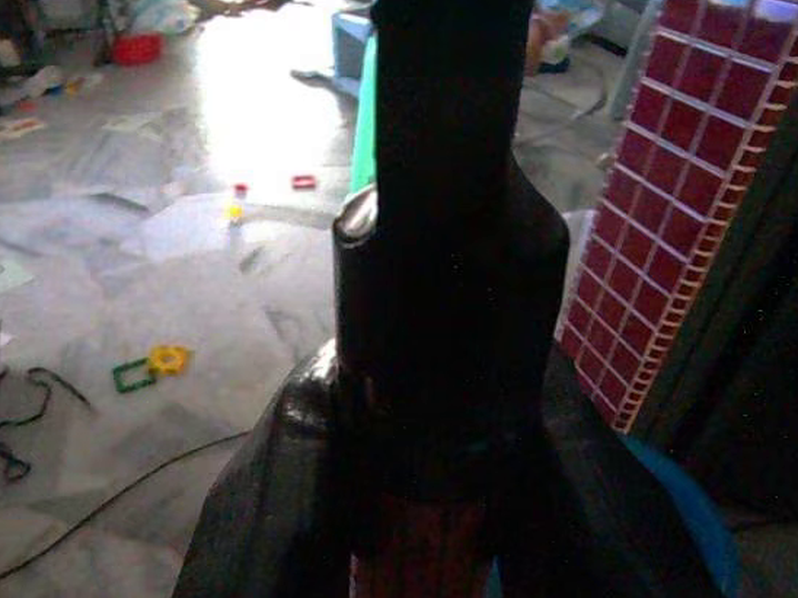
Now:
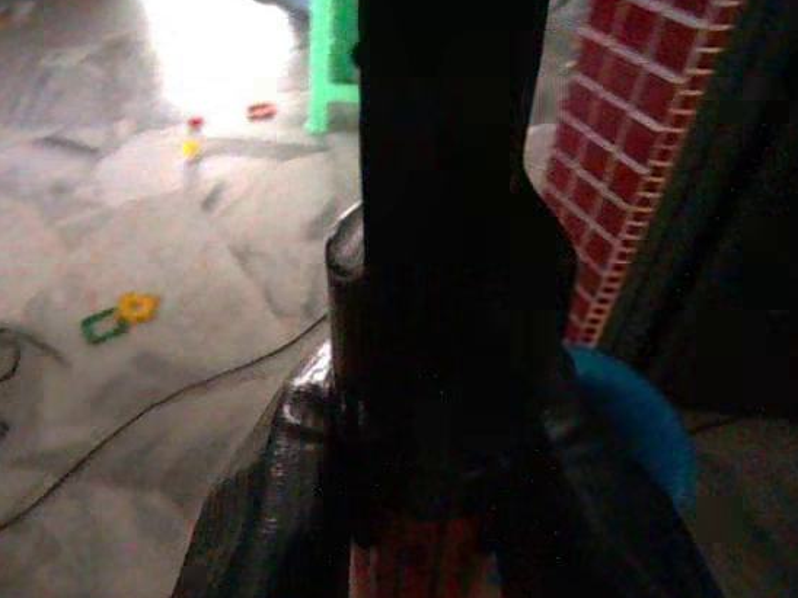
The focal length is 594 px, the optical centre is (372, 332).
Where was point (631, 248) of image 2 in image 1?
[670, 334]
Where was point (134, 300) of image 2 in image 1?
[167, 352]
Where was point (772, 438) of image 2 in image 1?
out of view
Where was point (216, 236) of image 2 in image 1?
[251, 297]
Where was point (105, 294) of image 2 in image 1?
[139, 345]
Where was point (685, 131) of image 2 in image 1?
[728, 224]
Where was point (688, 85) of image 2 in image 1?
[732, 180]
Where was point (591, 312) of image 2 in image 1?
[627, 397]
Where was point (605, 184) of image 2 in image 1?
[645, 270]
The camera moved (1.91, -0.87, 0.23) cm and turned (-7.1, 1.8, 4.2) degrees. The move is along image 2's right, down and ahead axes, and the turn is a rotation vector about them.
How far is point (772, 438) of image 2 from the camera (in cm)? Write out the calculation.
Match in image 1: out of view, so can't triangulate
Estimated depth ≈ 91.8 cm
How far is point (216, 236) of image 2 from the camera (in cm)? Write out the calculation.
Match in image 1: (251, 297)
Lens distortion: small
With the camera's turn undone = (251, 297) rotated by (7.1, -1.8, -4.2) degrees = (225, 232)
Shift in x = 225 - 216 = 9 px, too small to triangulate
Estimated depth ≈ 122.6 cm
